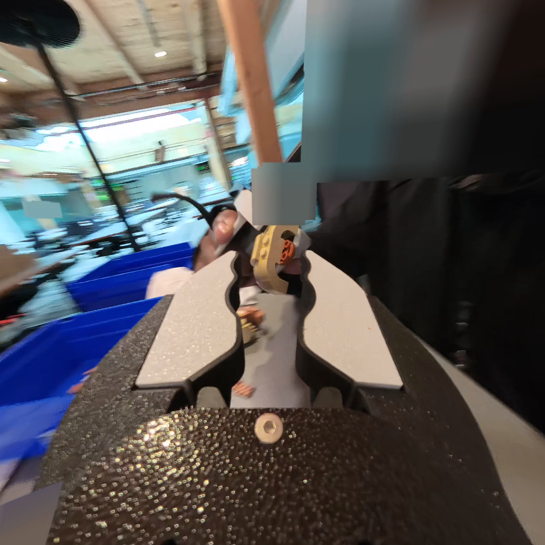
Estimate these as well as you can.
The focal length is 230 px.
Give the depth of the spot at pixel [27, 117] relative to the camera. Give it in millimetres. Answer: 4281 mm
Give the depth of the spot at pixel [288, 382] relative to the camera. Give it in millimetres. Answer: 324 mm
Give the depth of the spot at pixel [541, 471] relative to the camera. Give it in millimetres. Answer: 191 mm
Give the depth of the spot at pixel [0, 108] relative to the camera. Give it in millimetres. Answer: 4049 mm
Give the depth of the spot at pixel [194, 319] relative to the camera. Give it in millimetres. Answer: 80 mm
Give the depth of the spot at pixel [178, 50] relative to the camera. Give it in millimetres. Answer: 4281 mm
